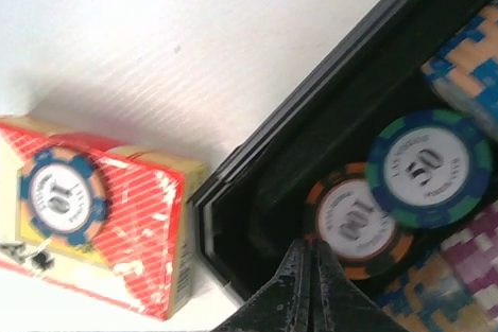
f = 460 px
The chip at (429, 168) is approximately 3.9 cm in width.
